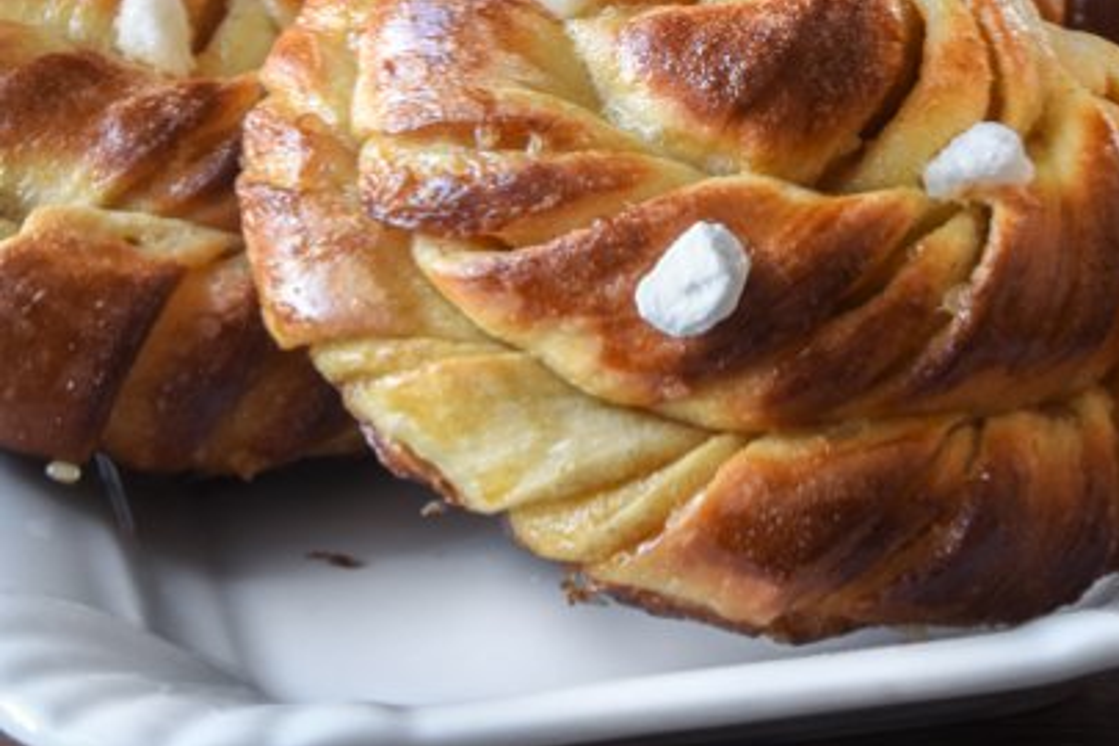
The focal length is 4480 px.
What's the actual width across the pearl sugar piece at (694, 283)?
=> 9 millimeters
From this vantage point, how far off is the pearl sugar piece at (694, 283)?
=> 439 millimeters
